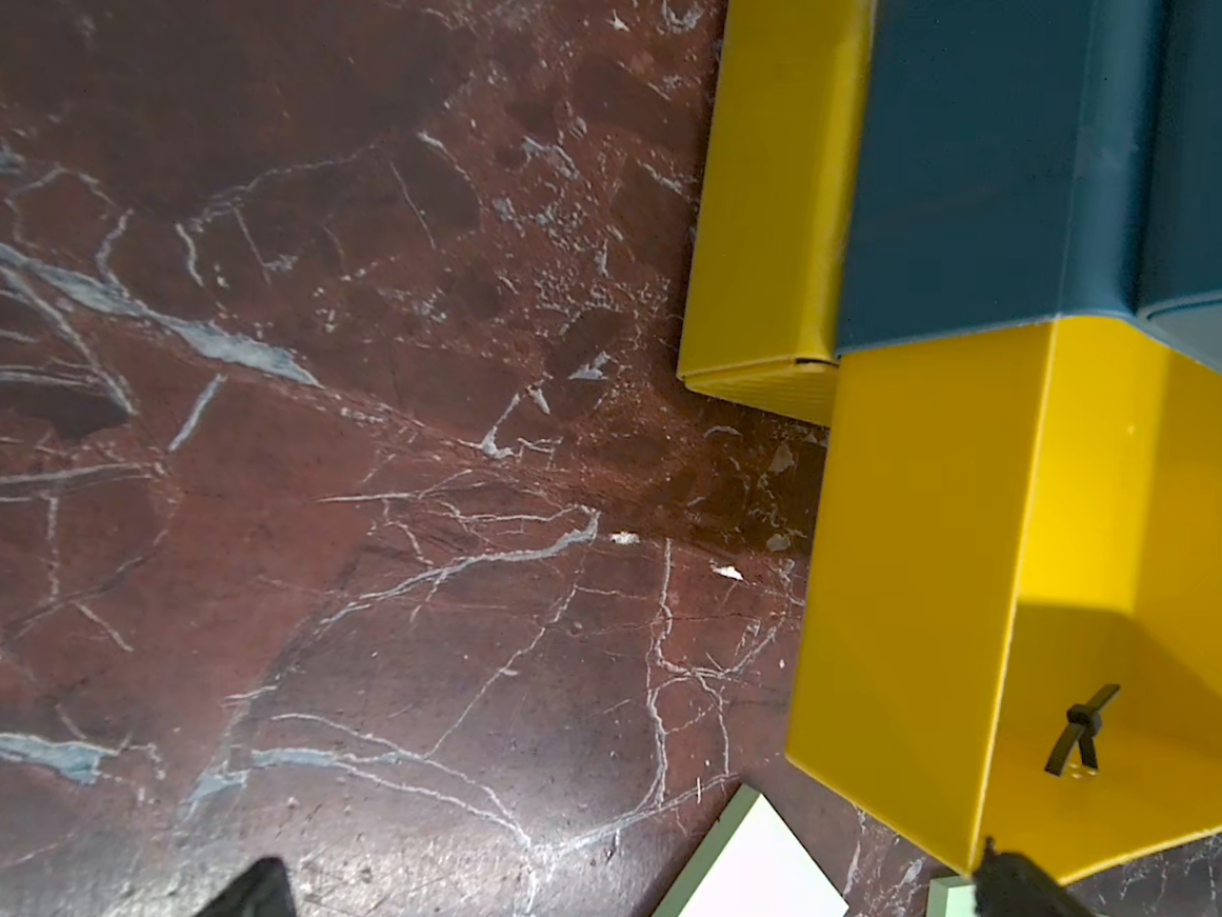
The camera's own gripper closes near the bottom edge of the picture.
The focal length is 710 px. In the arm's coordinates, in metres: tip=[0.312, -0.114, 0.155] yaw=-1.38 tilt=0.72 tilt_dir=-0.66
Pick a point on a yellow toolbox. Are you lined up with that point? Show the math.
Yellow toolbox: pixel (1077, 523)
Where the gripper would land if lowered straight down: (379, 659)
Gap right in the image ≈ 0.234 m
Gap up in the image ≈ 0.033 m
Image right, in the arm's axes = (cos(yaw), sin(yaw)) = (cos(-1.38), sin(-1.38)) = (0.190, -0.982)
Image up, in the arm's axes = (-sin(yaw), cos(yaw)) = (0.982, 0.190)
Move = gap right × image right + gap up × image up = 0.234 × (0.190, -0.982) + 0.033 × (0.982, 0.190) = (0.077, -0.224) m
New position = tip + move = (0.312, -0.114) + (0.077, -0.224) = (0.389, -0.338) m
Length of the move = √(0.077² + (-0.224)²) = 0.237 m
Lined up (within 0.02 m)? 0.237 ≥ 0.02, so no
